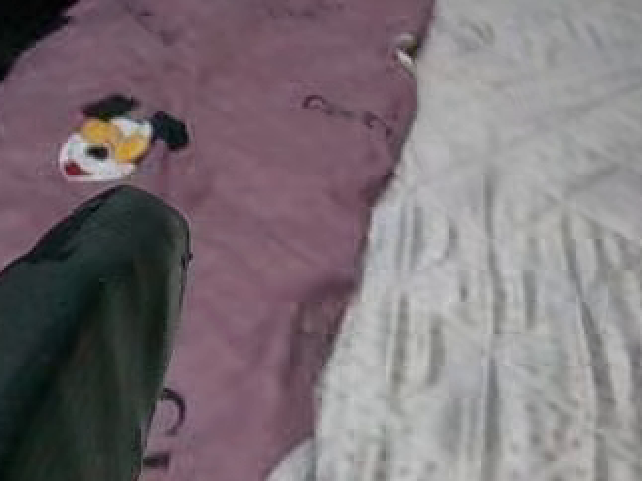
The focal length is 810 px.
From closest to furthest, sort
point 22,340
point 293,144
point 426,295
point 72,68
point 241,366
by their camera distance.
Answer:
point 22,340 → point 241,366 → point 426,295 → point 293,144 → point 72,68

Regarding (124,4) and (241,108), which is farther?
(124,4)

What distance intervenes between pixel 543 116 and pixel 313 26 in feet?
0.948

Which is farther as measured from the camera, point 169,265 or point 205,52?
point 205,52

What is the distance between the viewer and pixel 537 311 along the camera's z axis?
2.020ft

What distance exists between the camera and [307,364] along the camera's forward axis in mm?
549

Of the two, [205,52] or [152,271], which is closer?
[152,271]

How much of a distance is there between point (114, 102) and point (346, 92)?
9.19 inches

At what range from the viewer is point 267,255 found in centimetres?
62.5

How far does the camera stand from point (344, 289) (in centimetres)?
61.6

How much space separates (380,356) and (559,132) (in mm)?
357

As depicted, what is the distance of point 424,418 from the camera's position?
54.3 centimetres

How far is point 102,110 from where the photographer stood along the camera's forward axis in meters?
0.814

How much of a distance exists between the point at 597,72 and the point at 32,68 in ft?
2.056

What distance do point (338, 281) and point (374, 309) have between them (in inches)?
1.40

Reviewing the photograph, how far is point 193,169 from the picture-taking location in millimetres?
726

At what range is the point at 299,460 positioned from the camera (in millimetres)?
493

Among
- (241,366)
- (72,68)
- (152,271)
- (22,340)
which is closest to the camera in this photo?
(22,340)

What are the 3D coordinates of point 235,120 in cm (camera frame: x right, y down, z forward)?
(-8.1, -11.6, 78.5)

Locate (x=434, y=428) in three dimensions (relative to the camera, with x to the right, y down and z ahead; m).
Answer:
(0.076, 0.124, 0.536)

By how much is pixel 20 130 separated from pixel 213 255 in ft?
0.946

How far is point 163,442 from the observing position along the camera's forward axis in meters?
0.500

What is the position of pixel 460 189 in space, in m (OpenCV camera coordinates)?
(0.129, -0.047, 0.736)
